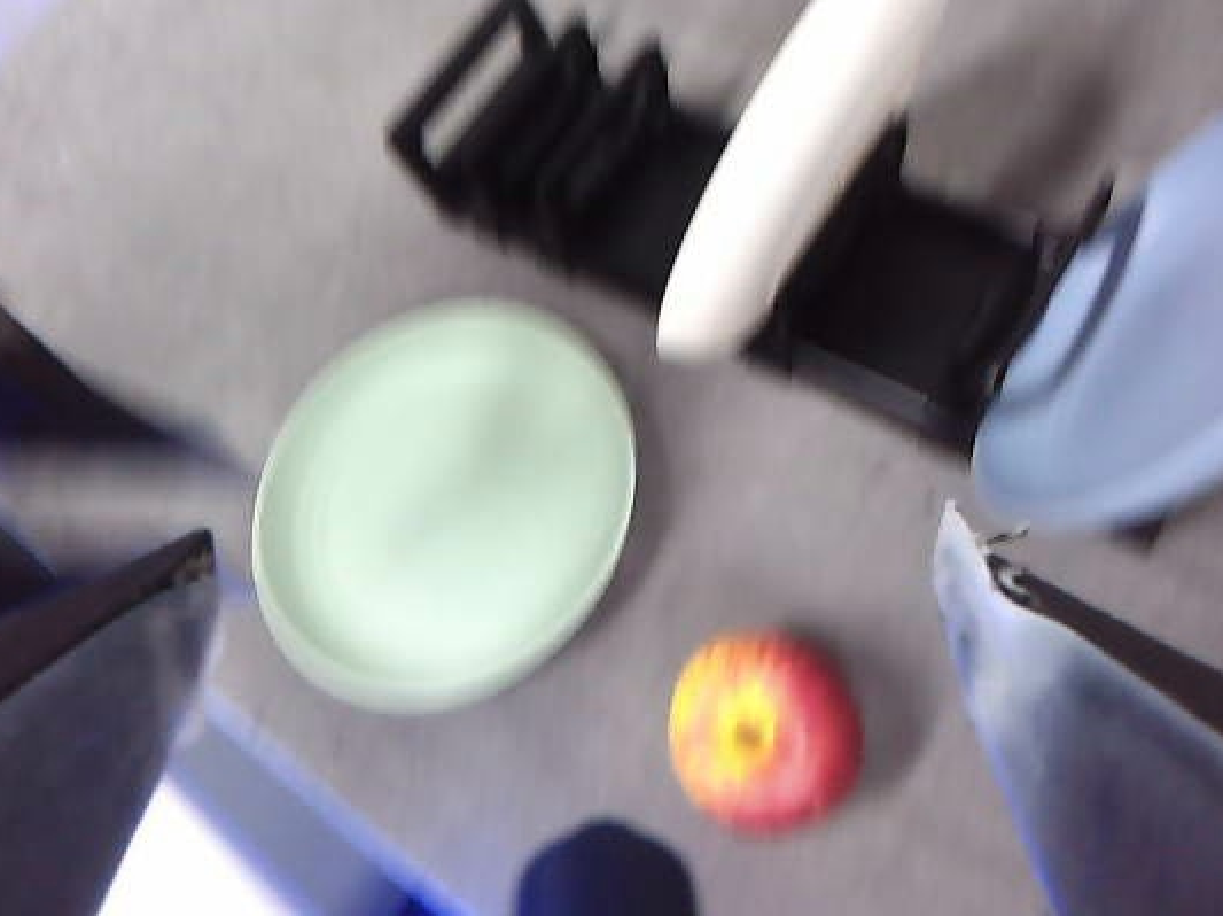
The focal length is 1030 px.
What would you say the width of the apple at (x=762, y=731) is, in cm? approx. 7.0 cm
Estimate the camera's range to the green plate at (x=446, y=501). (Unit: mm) approx. 518 mm
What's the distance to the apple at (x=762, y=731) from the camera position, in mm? approx. 374 mm
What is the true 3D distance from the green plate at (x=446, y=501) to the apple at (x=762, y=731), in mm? approx. 207 mm
